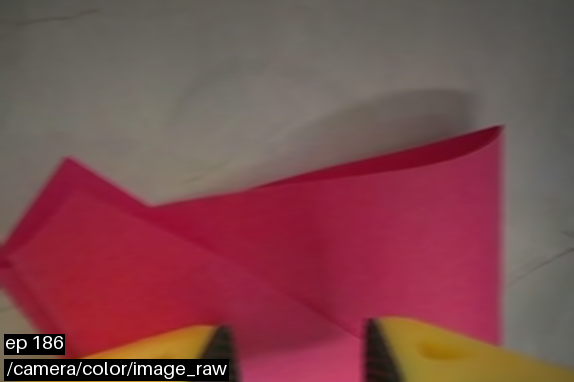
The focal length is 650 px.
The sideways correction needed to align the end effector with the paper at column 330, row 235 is 0.6 centimetres to the right.
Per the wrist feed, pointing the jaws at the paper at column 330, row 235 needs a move up.
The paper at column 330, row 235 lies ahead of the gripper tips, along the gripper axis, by 1.1 centimetres.
